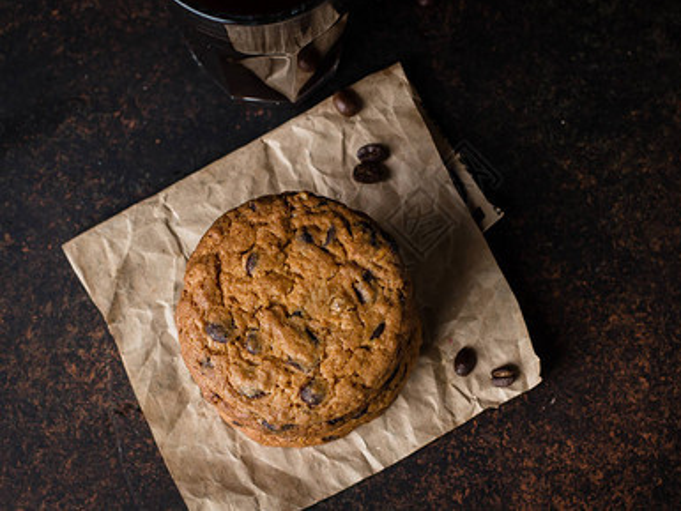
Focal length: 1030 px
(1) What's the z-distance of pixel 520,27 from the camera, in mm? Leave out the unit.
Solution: 424
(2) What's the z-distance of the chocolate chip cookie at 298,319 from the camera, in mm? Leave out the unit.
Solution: 351
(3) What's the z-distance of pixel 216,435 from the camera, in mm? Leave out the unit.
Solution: 398
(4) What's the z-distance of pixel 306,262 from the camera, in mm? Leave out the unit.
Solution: 355
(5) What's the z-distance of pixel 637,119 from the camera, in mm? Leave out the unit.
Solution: 423
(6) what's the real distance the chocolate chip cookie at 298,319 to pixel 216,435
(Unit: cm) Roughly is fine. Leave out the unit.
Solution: 8
